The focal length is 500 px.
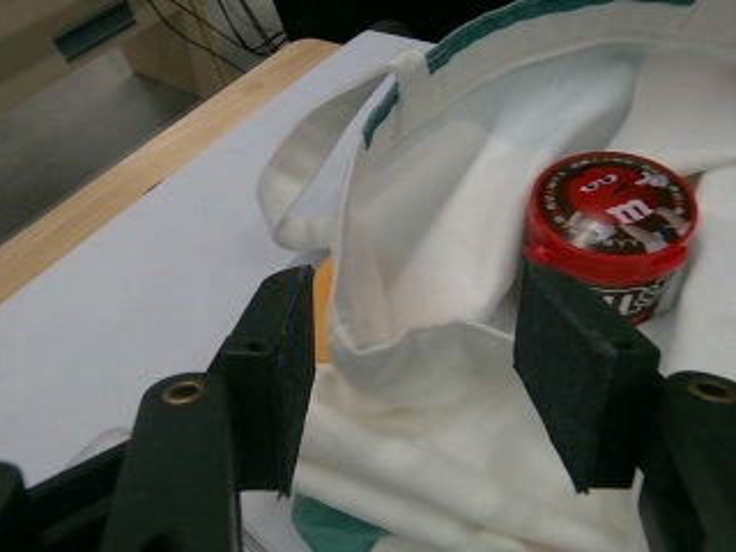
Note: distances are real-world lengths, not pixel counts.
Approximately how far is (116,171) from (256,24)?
4.481 feet

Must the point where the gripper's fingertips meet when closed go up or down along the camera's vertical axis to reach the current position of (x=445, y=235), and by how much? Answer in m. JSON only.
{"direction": "up", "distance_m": 0.027}

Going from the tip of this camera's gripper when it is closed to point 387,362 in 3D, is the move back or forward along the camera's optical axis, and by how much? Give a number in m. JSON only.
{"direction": "forward", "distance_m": 0.054}

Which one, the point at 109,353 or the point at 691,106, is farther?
the point at 109,353

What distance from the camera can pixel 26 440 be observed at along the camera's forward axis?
0.864 feet

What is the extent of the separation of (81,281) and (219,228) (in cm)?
9.8

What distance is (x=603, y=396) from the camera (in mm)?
72

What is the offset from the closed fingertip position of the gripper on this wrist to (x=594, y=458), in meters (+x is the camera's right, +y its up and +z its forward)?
(0.025, -0.020, -0.038)

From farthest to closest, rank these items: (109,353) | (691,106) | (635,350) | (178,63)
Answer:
(178,63), (109,353), (691,106), (635,350)

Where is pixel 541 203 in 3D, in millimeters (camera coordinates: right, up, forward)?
(73, 30, 208)

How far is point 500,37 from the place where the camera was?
0.24 meters

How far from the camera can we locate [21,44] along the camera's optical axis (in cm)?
113.3

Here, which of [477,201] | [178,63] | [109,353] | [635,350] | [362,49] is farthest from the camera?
[178,63]

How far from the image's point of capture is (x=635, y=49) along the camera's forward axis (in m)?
0.26

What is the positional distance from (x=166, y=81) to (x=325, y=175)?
166.5 centimetres

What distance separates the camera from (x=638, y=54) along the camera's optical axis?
0.26 m

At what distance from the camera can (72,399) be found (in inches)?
10.82

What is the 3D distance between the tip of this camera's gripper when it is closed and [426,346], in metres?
0.05

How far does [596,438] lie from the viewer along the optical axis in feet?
0.24

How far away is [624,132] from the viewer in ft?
0.89

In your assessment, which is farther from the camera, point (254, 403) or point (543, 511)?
point (543, 511)

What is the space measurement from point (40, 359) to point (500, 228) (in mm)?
275

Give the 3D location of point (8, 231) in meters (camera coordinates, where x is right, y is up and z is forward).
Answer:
(-1.015, 0.126, 1.393)

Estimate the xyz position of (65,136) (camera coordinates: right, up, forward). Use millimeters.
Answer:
(-1012, 466, 1656)

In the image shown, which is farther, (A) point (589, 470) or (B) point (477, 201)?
(B) point (477, 201)

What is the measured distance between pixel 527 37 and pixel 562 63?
0.03 m

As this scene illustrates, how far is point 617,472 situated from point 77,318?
12.79 inches
